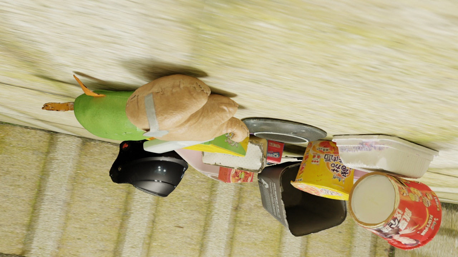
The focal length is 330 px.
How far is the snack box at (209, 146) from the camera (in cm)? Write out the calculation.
Edge pixels: (147, 141), (247, 145)
Real size ≈ 22.9 cm
Size in the image = √((247 − 147)² + (145 − 141)²) = 100 px
Depth = focal length × real size / size in the image = 330 × 22.9 / 100 = 75.6 cm
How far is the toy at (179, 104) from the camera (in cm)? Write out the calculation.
Edge pixels: (125, 105), (238, 108)
Real size ≈ 17.3 cm
Size in the image = √((238 − 125)² + (108 − 105)²) = 113 px
Depth = focal length × real size / size in the image = 330 × 17.3 / 113 = 50.5 cm
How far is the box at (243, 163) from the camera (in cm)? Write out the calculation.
Edge pixels: (202, 152), (266, 163)
Real size ≈ 17.0 cm
Size in the image = √((266 − 202)² + (163 − 152)²) = 65 px
Depth = focal length × real size / size in the image = 330 × 17.0 / 65 = 86.3 cm
